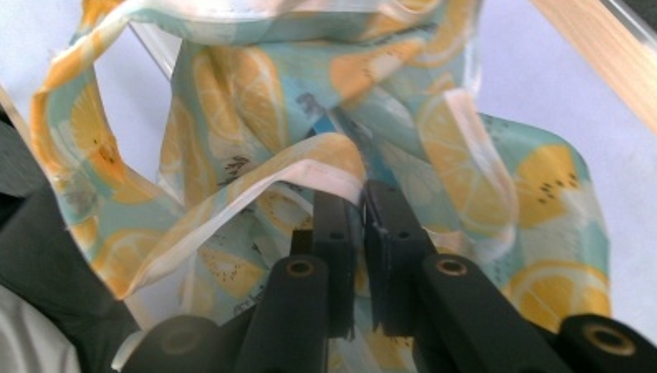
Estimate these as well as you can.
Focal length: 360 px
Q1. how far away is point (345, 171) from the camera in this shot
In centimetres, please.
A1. ~10.4 cm.

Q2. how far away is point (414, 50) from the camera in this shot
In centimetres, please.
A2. ~11.9 cm.

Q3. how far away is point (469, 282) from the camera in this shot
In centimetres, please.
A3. ~6.2 cm.

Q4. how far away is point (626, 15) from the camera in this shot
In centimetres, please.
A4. ~39.2 cm.

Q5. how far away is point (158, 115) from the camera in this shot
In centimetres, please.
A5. ~37.5 cm.

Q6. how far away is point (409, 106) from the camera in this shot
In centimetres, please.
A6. ~11.7 cm.

